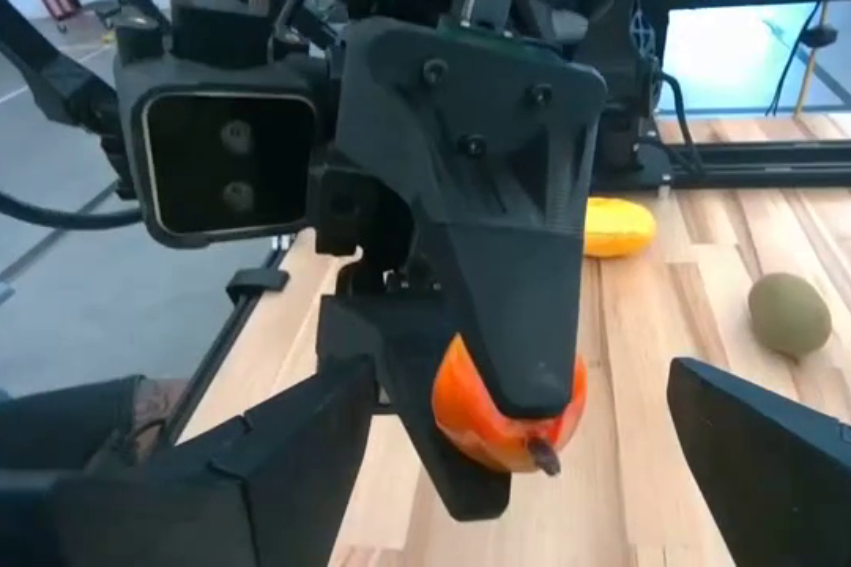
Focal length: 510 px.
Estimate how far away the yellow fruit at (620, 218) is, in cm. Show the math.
True size ≈ 5.6 cm
Edge pixels: (620, 199), (620, 255)
Size in pixels = 255 - 199 = 56 px
Distance = focal length · true size / size in pixels = 510 · 5.6 / 56 = 51.0 cm
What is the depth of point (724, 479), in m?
0.09
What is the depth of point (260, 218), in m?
0.15
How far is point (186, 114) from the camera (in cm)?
12.6
